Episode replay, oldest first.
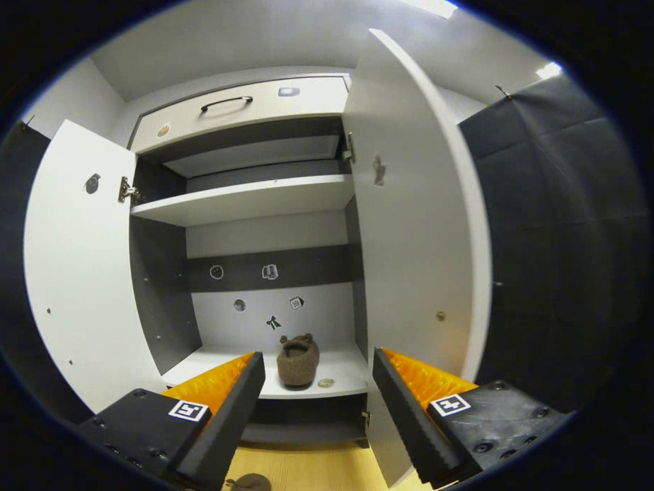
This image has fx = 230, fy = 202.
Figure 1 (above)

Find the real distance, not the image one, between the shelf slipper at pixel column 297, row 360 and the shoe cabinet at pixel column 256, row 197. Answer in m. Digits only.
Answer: 0.382
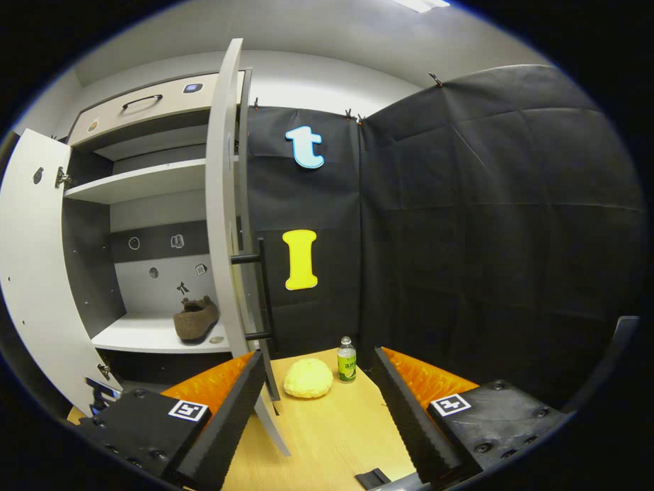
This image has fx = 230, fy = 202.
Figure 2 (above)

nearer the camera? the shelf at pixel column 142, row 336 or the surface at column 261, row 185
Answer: shelf at pixel column 142, row 336
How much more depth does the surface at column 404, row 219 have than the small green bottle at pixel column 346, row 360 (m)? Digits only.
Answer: 0.362
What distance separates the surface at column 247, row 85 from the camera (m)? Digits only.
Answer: 0.403
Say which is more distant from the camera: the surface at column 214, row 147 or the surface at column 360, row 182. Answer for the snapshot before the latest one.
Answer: surface at column 214, row 147
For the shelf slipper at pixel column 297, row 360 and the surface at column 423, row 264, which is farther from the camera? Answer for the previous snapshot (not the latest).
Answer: shelf slipper at pixel column 297, row 360
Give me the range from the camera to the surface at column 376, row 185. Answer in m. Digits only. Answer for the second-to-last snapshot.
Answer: 0.283
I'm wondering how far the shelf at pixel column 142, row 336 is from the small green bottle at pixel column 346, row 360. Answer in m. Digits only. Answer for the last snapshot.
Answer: 0.656
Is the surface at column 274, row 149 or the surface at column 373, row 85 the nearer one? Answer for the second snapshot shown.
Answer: surface at column 274, row 149
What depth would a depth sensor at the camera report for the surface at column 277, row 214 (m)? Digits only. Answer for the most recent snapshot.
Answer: 1.102
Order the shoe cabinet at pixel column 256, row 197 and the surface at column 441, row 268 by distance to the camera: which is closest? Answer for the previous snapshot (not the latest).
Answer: surface at column 441, row 268
